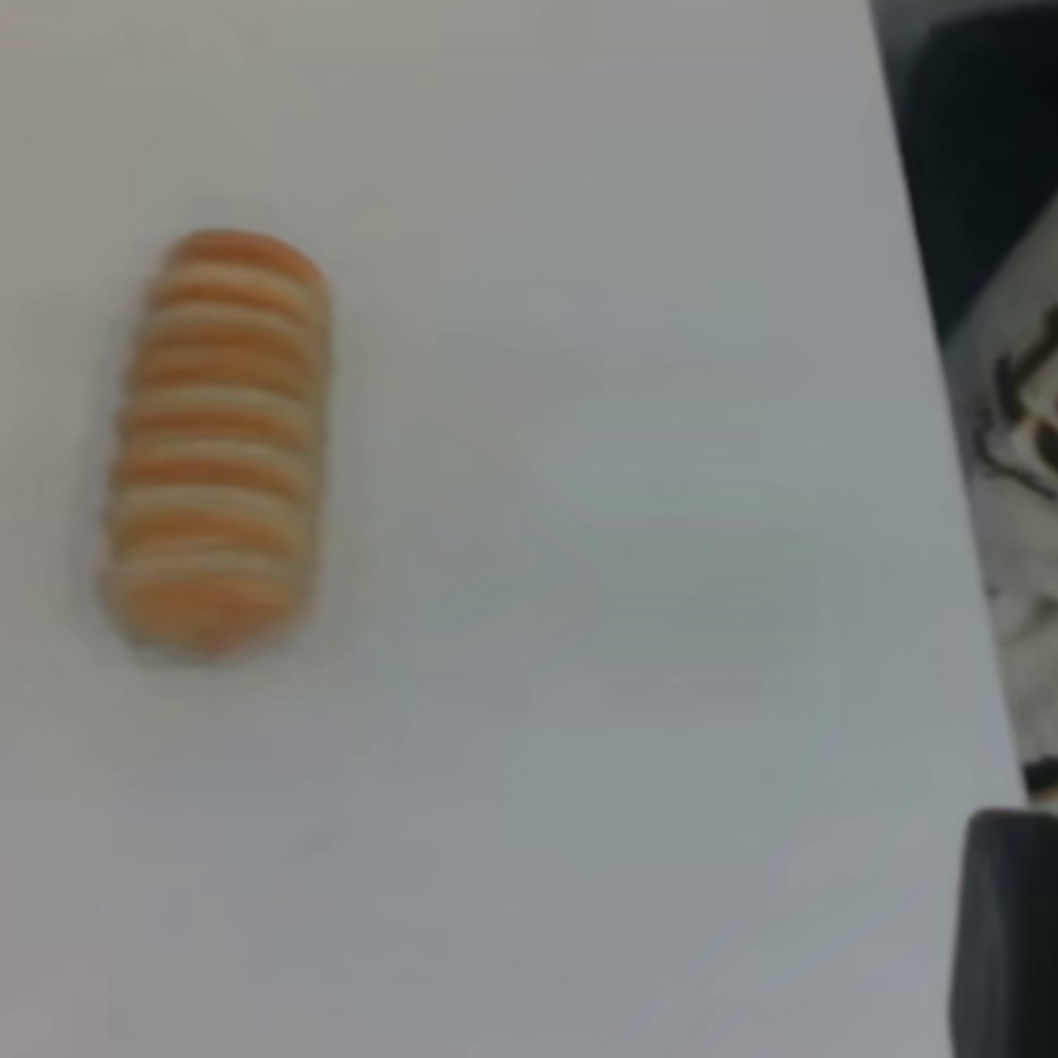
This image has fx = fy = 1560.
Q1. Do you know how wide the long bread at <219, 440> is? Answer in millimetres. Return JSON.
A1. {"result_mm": 63}

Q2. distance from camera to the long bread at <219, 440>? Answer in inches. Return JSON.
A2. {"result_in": 18.5}

